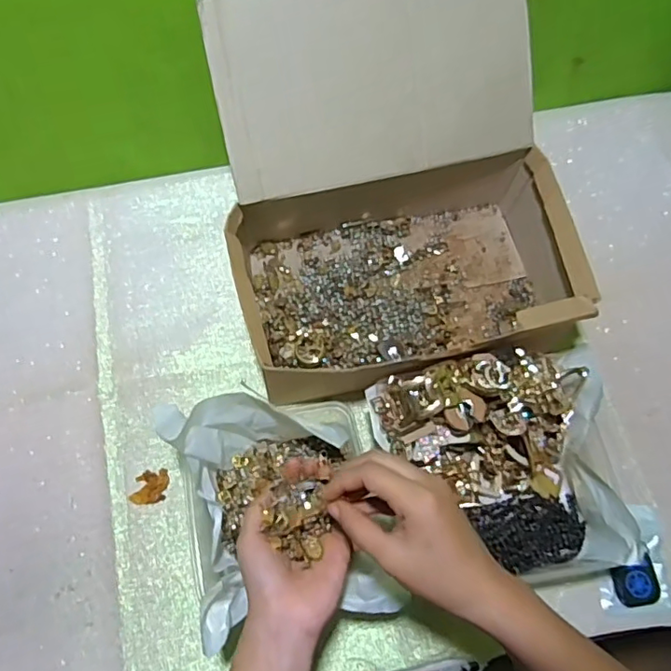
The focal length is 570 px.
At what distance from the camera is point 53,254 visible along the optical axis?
2.187 ft

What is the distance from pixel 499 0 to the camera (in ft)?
1.847

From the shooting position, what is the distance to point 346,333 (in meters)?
0.617

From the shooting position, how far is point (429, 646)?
0.511m

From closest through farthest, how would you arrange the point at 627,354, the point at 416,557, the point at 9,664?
the point at 416,557, the point at 9,664, the point at 627,354

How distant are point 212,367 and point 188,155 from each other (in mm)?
280

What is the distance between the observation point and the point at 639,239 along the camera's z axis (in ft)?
2.240

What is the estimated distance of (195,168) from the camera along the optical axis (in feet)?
2.358

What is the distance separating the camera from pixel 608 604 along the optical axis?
20.67 inches

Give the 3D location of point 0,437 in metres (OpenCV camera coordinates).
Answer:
(-0.358, 0.109, 0.574)

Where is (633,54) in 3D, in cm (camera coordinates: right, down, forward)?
(35.4, -33.6, 72.1)

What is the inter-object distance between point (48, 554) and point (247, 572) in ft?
0.846

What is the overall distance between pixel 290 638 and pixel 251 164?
0.429 m

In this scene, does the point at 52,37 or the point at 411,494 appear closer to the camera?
the point at 411,494

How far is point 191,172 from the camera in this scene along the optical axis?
0.718m

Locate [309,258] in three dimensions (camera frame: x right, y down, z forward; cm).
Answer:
(-3.4, -9.0, 67.1)

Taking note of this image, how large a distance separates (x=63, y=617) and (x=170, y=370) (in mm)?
260

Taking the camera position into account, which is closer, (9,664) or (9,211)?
(9,664)

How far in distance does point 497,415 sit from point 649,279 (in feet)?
0.896

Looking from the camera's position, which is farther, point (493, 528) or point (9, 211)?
point (9, 211)

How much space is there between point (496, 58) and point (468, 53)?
0.029m

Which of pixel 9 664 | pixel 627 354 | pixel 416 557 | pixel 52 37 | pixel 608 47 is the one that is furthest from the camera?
pixel 608 47

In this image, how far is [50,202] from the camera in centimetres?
69.4
